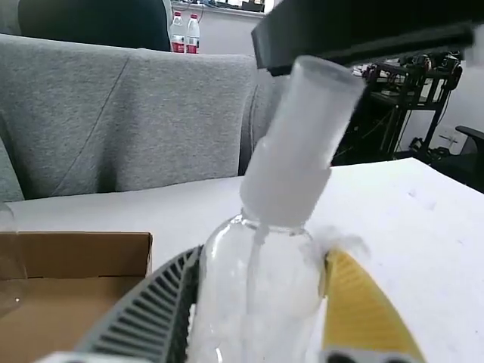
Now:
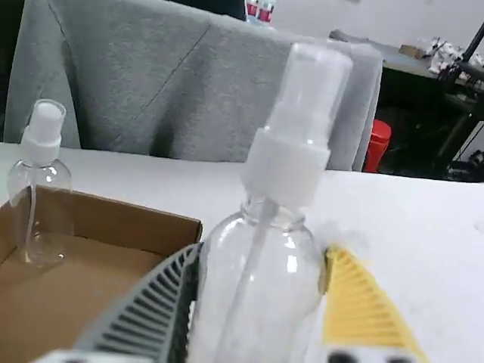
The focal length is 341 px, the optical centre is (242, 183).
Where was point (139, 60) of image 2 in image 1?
[67, 103]
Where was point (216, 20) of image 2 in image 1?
[133, 53]
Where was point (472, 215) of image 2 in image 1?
[407, 185]
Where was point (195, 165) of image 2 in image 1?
[144, 193]
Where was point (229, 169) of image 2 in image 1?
[178, 190]
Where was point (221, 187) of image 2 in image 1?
[172, 207]
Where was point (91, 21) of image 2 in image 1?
[13, 76]
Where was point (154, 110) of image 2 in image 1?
[92, 148]
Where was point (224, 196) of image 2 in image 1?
[177, 214]
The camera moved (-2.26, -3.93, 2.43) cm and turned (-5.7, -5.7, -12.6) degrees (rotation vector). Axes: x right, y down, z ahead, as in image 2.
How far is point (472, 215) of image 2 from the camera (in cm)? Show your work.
Match in image 1: (407, 185)
Lens distortion: small
Without the rotation = (407, 185) rotated by (5.7, 5.7, 12.6) degrees = (450, 192)
Disparity in y = 192 - 215 = -23 px
Pixels from centre = 192 - 183 = 9 px
Depth = (focal length · move down - pixels from centre · move ahead) / disparity = (341 · (-3.93) - 9 · 2.43) / (-23) = (-1340.13 - 21.87) / (-23) = -1362 / (-23) = 59.2 cm
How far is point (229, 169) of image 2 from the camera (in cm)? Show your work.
Match in image 1: (178, 190)
Lens distortion: small
Without the rotation = (178, 190) rotated by (5.7, 5.7, 12.6) degrees = (216, 146)
Disparity in y = 146 - 169 = -23 px
Pixels from centre = 146 - 183 = -37 px
Depth = (focal length · move down - pixels from centre · move ahead) / disparity = (341 · (-3.93) - (-37) · 2.43) / (-23) = (-1340.13 - (-89.91)) / (-23) = -1250.22 / (-23) = 54.4 cm
